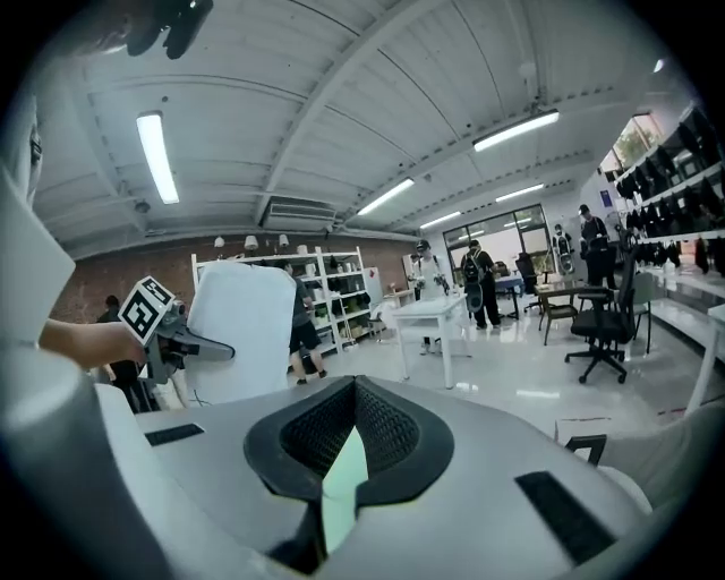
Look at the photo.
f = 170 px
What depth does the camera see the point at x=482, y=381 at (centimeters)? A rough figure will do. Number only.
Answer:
132
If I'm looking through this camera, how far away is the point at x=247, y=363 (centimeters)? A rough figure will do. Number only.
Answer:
27
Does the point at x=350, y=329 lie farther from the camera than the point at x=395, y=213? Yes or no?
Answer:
no
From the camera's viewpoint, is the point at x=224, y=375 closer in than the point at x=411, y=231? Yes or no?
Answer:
yes
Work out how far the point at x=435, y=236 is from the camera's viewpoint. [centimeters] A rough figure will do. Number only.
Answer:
518
